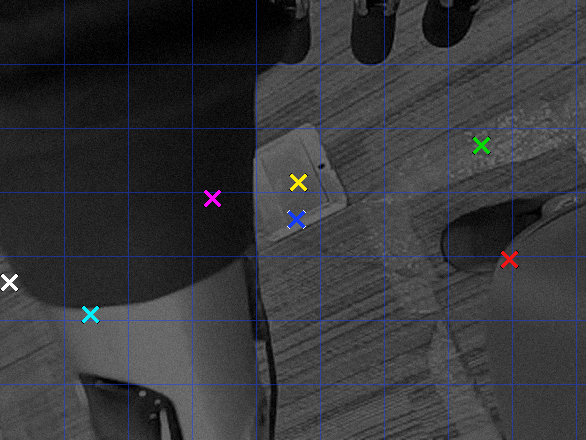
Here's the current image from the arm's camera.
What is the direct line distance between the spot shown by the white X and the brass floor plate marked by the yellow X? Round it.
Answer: 47 cm
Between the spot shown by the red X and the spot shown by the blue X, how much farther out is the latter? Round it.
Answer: 47 cm
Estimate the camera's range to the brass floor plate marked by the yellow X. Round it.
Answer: 65 cm
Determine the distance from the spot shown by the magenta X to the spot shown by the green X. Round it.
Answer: 58 cm
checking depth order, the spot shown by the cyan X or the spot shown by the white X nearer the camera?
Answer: The spot shown by the cyan X
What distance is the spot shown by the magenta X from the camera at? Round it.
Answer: 6 cm
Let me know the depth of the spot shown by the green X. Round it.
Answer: 59 cm
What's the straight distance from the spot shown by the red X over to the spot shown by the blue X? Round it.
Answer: 47 cm
